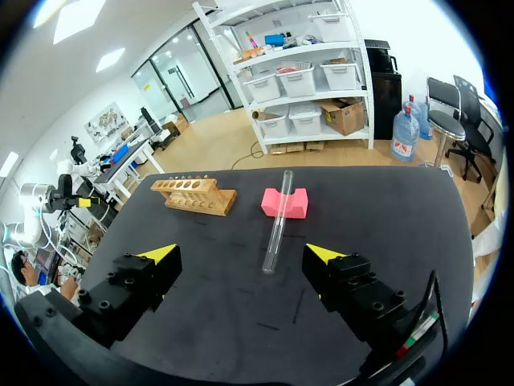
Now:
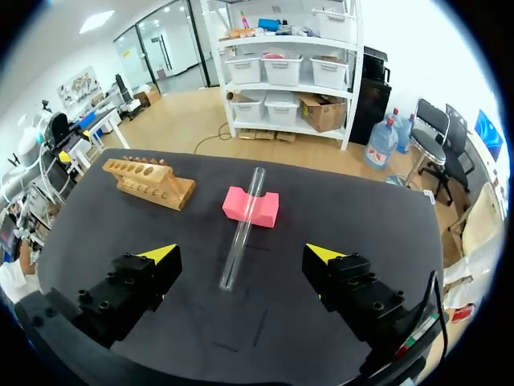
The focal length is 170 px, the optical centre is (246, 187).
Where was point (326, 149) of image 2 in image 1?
[354, 151]
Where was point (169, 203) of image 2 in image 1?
[215, 210]
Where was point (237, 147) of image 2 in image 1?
[271, 162]
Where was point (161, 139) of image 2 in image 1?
[196, 164]
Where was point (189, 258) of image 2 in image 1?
[235, 252]
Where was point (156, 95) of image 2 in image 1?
[184, 123]
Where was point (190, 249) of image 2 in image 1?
[235, 245]
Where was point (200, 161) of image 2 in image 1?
[238, 174]
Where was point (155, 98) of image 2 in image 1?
[183, 126]
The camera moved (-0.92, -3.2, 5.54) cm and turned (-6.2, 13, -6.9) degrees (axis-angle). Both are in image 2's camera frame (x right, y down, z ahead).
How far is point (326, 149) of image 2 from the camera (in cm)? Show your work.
Match in image 1: (354, 151)
Lens distortion: too large to triangulate
Depth ≈ 145.6 cm
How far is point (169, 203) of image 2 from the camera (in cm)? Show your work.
Match in image 1: (215, 210)
Lens distortion: too large to triangulate
Depth ≈ 30.4 cm
